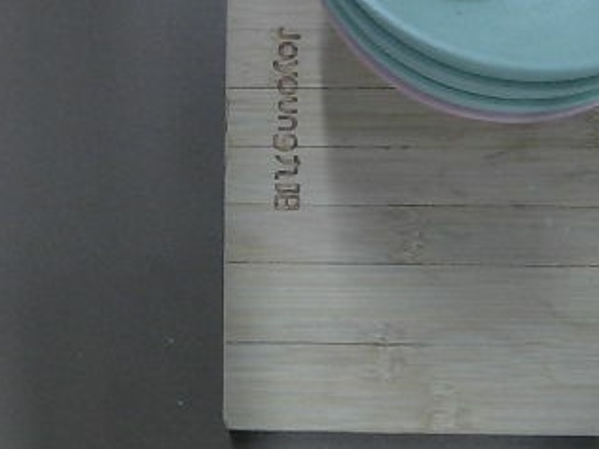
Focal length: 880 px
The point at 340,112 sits 0.333 m from the camera.
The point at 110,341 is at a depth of 0.350 m.
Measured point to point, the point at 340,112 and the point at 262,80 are 0.032 m apart.
